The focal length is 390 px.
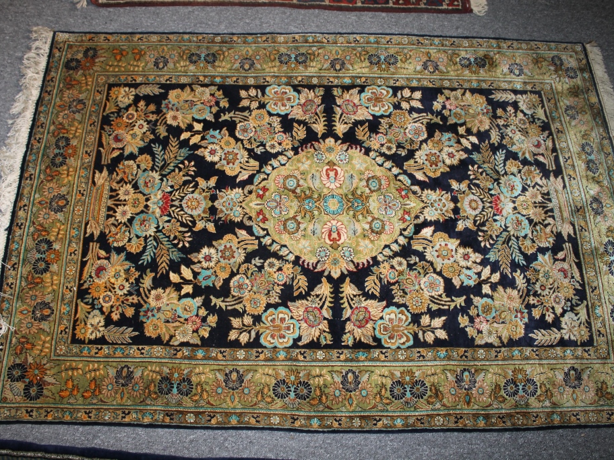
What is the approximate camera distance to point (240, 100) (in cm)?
140

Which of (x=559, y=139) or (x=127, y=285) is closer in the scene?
(x=127, y=285)

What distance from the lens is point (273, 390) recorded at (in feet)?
3.86

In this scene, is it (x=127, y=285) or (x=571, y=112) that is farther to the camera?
(x=571, y=112)

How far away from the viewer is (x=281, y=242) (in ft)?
4.21

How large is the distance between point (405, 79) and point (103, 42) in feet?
3.72

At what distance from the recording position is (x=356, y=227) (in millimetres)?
1311

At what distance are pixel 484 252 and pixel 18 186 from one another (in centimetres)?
158

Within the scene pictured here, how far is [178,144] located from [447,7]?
3.91 feet

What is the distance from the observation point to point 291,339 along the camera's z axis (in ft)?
3.98

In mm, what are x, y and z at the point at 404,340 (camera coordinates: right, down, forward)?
(306, 347, 1231)

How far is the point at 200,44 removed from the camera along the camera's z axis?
1443mm

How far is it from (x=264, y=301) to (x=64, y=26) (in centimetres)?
130

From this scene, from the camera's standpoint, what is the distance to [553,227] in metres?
1.36

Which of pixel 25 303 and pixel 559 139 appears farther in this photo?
pixel 559 139

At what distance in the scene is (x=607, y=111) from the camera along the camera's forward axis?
4.92ft

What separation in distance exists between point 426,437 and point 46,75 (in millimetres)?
1788

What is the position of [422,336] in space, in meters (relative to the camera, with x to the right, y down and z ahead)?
(0.36, 0.34, 1.24)

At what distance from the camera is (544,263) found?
1.32 metres

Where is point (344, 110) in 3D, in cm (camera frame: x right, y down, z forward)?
(13, -43, 141)

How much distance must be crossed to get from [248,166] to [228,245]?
0.28 meters
